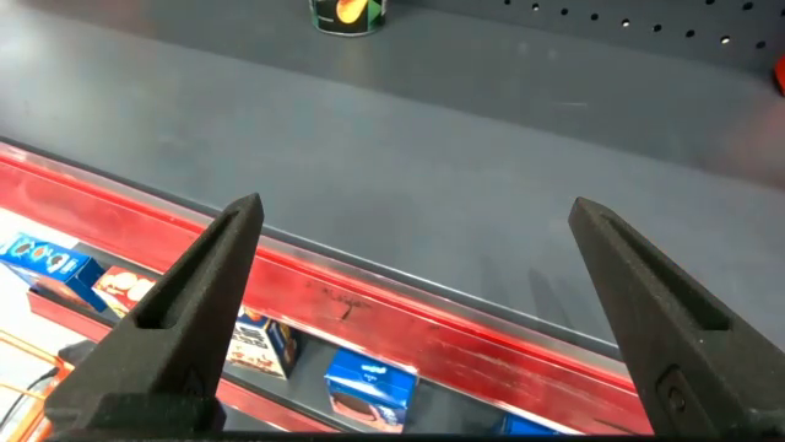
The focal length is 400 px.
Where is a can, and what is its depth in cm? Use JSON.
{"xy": [345, 17], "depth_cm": 35.2}
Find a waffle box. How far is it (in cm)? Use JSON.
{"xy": [265, 343], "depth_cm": 47.9}
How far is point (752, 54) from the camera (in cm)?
34.8
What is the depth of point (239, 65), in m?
0.308
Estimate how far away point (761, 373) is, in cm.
6.6
